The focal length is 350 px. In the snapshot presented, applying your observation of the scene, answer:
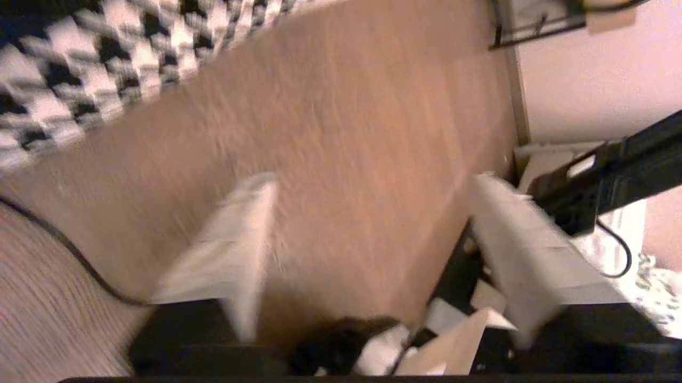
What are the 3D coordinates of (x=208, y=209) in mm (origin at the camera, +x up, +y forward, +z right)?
(-26, 664, -251)

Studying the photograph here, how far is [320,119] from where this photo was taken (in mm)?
926

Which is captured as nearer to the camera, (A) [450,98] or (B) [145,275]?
(B) [145,275]

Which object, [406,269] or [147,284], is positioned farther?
[406,269]

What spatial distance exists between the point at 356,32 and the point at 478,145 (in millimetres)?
1002

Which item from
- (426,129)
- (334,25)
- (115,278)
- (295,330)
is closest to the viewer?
(115,278)

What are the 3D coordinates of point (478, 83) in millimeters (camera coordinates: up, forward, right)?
(568, 1736, 700)

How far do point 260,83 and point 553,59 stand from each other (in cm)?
188.1

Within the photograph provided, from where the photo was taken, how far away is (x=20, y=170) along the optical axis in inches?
18.32

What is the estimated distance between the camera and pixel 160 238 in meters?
0.596

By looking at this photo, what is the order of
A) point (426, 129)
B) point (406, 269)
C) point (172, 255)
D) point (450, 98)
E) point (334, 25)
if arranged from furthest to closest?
point (450, 98) → point (426, 129) → point (406, 269) → point (334, 25) → point (172, 255)

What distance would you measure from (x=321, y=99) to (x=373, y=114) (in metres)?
0.260

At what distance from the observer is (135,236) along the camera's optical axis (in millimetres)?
567

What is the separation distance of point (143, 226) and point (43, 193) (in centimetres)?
13.8

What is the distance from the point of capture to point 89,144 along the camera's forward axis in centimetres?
52.5

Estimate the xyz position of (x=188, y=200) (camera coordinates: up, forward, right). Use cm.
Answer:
(-0.8, 63.8, -27.8)

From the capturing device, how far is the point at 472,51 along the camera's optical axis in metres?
1.724

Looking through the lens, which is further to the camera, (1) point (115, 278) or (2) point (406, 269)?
(2) point (406, 269)

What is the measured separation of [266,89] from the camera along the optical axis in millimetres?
787

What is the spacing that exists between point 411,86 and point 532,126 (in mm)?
1213

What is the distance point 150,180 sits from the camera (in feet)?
1.932

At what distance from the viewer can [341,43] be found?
3.347 ft

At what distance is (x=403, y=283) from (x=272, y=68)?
2.700 feet
